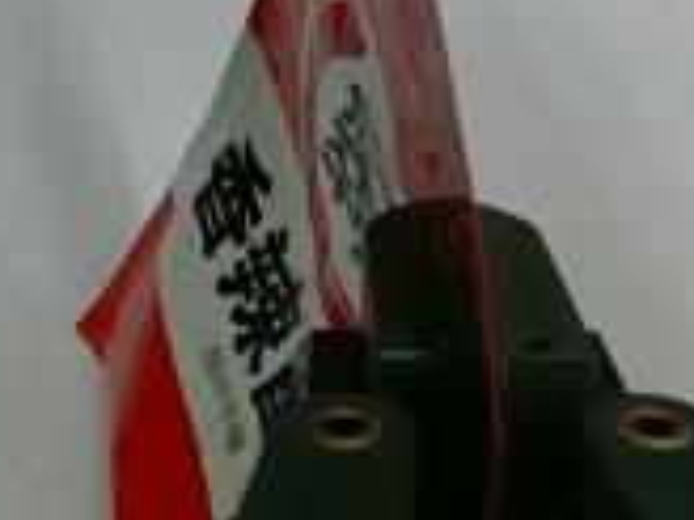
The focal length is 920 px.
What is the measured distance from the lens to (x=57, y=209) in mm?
314

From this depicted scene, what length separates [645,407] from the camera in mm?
73

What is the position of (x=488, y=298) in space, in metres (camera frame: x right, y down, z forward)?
(0.013, 0.003, 0.085)

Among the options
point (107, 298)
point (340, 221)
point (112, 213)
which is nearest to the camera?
point (340, 221)

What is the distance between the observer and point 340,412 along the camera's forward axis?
2.91 inches

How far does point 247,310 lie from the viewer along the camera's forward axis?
7.55 inches

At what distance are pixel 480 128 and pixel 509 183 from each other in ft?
0.09

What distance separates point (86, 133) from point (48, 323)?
76 mm

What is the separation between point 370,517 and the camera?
0.205 ft

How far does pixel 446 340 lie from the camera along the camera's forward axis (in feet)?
0.27

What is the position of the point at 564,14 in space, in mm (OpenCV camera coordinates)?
(97, -109, 401)

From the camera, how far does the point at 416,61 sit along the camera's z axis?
9.7 centimetres

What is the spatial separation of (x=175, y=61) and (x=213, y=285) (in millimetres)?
175

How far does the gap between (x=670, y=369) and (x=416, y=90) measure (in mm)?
252

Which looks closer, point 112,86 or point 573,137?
point 112,86

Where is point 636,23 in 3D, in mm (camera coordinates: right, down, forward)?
(130, -106, 405)

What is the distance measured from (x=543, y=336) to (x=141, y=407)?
18.0cm

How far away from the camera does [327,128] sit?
0.499ft

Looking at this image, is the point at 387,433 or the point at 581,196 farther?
the point at 581,196

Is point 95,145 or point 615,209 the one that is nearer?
point 95,145

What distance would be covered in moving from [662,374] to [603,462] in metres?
0.27

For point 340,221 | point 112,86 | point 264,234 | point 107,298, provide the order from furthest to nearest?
point 112,86, point 107,298, point 264,234, point 340,221

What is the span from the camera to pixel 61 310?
0.30 meters
